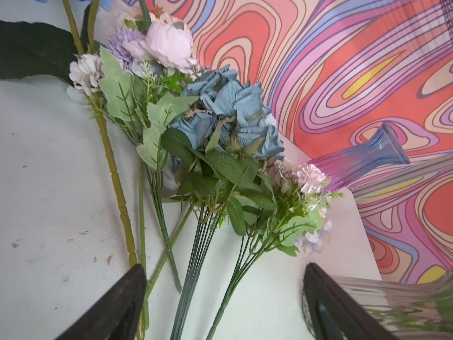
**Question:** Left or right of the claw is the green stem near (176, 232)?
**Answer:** left

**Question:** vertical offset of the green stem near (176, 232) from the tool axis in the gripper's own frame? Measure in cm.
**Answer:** down 9.2

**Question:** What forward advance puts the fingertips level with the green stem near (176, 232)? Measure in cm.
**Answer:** 12.2

